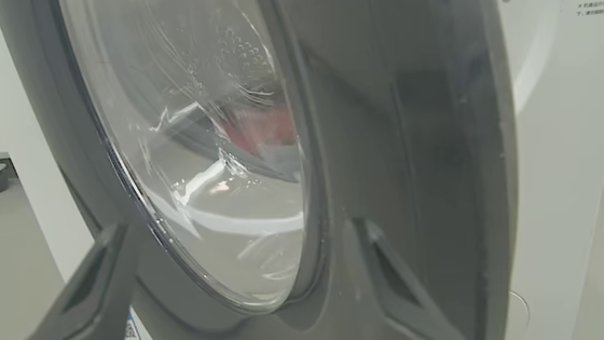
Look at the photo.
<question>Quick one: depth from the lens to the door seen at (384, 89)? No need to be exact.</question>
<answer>124 mm</answer>
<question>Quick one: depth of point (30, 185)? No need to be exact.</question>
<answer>520 mm</answer>
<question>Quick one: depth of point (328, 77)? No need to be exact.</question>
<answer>131 mm</answer>
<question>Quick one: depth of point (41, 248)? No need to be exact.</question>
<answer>980 mm</answer>
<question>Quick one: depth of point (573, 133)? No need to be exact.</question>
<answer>501 mm</answer>
